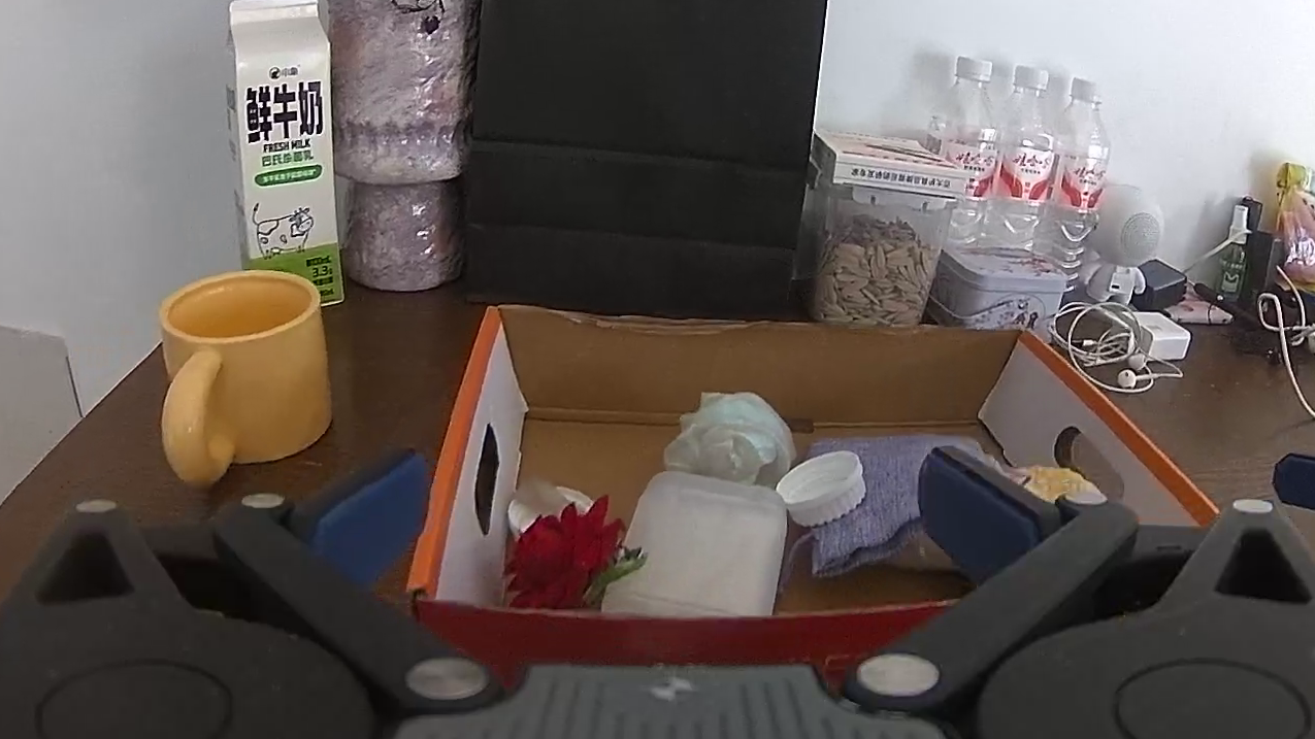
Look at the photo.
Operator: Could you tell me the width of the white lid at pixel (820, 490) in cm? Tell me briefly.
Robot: Approximately 3.7 centimetres.
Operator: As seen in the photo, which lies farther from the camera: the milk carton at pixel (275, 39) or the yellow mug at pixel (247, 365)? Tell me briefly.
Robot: That's the milk carton.
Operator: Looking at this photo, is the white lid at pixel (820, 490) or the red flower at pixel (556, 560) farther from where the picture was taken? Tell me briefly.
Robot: Farther: the white lid
